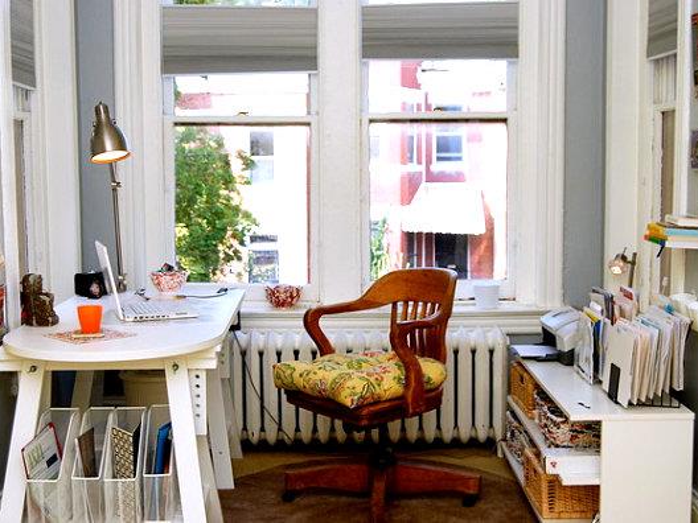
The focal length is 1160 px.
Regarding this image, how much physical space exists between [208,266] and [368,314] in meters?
0.74

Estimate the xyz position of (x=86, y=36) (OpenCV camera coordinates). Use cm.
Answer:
(-108, -93, 477)

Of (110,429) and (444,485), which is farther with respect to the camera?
(444,485)

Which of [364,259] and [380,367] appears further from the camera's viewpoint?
[364,259]

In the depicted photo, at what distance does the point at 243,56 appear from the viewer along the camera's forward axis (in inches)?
192

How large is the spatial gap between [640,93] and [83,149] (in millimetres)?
2264

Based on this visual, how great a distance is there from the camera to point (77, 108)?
4.77m

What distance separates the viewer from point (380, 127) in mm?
4971

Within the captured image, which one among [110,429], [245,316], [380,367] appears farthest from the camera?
[245,316]

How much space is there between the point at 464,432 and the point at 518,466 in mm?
411

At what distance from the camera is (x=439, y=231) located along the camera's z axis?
5030 mm

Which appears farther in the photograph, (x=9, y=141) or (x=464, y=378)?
(x=464, y=378)

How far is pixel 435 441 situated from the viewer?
16.3 ft

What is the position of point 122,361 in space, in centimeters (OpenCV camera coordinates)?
(-65, 28, 329)

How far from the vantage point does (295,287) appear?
491cm

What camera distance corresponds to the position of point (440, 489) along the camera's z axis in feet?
14.0

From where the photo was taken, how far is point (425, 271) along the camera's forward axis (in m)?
4.47

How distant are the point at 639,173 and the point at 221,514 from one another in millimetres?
2062

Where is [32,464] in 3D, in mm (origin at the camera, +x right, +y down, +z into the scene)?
(-913, 585, 3325)

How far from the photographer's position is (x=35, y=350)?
3290 mm

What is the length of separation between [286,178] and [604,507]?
2038mm

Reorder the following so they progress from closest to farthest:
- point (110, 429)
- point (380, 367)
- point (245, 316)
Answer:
1. point (110, 429)
2. point (380, 367)
3. point (245, 316)

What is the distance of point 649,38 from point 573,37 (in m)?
0.54
